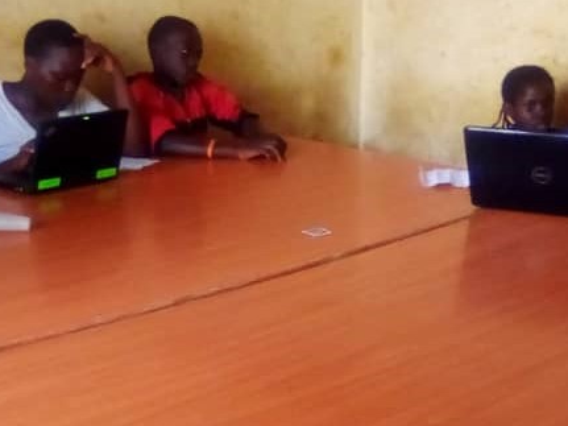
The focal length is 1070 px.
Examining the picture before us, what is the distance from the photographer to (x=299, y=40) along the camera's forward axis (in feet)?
13.4

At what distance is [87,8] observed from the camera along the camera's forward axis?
339cm

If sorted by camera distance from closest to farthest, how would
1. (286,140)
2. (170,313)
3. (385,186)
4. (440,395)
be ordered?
1. (440,395)
2. (170,313)
3. (385,186)
4. (286,140)

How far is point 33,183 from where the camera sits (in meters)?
2.67

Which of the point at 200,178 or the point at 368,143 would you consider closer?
the point at 200,178

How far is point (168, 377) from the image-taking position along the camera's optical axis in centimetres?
156

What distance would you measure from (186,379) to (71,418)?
191 mm

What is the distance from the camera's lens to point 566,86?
356 cm

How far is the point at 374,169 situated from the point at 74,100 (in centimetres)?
91

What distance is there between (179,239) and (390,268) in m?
0.48

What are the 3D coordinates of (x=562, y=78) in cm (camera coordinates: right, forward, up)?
(94, 357, 45)

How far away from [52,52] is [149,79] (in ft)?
1.59

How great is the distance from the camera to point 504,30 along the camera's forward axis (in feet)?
12.2

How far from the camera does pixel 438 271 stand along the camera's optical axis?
2.05 m

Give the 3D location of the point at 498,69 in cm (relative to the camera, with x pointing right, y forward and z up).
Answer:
(77, 379, 51)

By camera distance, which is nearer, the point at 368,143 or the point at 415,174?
the point at 415,174

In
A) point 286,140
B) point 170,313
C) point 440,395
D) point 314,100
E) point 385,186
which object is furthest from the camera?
point 314,100

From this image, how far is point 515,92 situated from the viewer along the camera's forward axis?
3.29m

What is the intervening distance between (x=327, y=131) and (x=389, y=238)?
202 centimetres

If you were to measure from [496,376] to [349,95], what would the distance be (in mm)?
2859

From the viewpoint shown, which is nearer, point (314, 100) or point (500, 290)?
point (500, 290)

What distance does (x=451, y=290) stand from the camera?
1939mm

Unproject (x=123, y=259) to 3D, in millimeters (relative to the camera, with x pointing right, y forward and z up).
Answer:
(-319, 2148, -92)
